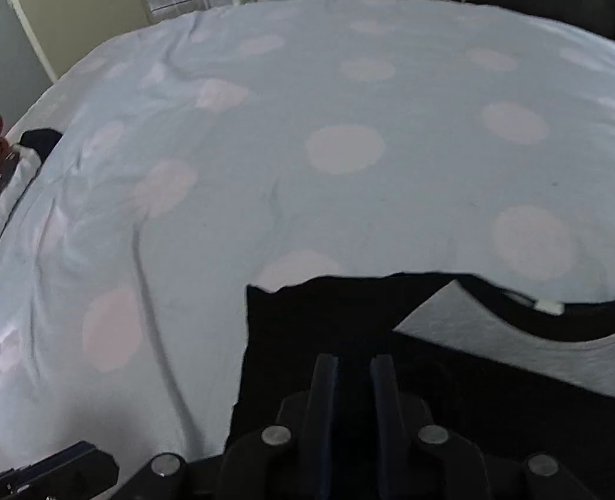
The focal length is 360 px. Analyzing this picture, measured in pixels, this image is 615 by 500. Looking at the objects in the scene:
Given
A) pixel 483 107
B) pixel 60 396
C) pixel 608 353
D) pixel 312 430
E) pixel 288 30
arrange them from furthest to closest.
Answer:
pixel 288 30, pixel 483 107, pixel 60 396, pixel 608 353, pixel 312 430

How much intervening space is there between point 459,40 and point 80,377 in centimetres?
57.9

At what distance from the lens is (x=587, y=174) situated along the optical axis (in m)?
0.251

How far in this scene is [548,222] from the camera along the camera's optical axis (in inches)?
9.14

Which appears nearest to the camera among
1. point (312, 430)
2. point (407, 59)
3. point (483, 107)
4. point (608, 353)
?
point (312, 430)

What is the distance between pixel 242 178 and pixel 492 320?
22.8 cm

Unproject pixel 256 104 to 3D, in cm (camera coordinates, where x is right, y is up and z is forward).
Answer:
(-5.9, 15.9, 37.2)

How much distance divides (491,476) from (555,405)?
0.462ft

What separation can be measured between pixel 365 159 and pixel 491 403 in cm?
21.5

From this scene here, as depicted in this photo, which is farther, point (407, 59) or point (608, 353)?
point (407, 59)

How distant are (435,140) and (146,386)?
0.998 feet

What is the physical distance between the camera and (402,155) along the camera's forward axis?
29.3 centimetres

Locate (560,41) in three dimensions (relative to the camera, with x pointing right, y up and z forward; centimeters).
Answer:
(38.9, 34.8, 40.0)

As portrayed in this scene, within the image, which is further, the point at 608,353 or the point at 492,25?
the point at 492,25

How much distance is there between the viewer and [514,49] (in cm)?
38.8

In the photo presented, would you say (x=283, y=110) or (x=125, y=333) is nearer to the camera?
(x=125, y=333)

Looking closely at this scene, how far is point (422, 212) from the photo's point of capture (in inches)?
10.11

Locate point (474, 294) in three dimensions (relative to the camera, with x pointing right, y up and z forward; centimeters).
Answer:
(9.8, -2.6, 19.5)

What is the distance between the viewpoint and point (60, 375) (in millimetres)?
233

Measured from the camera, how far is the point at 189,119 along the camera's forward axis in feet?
1.246

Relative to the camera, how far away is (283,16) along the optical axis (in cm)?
54.2

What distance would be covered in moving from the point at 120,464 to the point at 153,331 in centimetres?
9.9

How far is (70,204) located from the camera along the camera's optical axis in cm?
34.3
